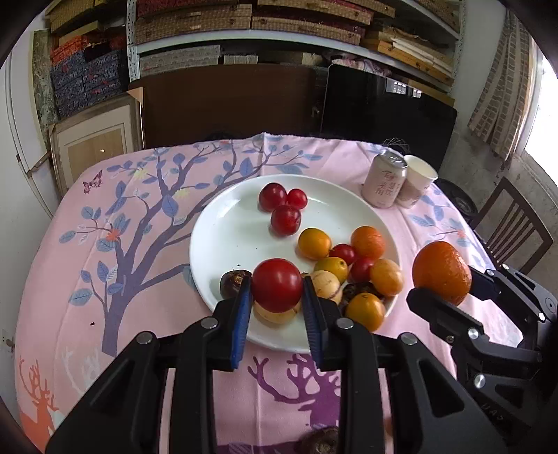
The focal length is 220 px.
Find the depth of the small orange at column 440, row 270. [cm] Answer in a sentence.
Looking through the camera, the small orange at column 440, row 270 is about 9.4cm away.
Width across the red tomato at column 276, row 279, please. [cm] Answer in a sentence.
The real-world width of the red tomato at column 276, row 279 is close to 2.8cm.
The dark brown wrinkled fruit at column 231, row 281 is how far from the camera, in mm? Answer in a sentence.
Along the camera's viewing axis, the dark brown wrinkled fruit at column 231, row 281 is 204mm out.
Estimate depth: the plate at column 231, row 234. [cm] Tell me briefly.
The plate at column 231, row 234 sits 27.2cm from the camera.
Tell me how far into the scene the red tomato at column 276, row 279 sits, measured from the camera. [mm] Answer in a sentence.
The distance between the lens and the red tomato at column 276, row 279 is 108mm.
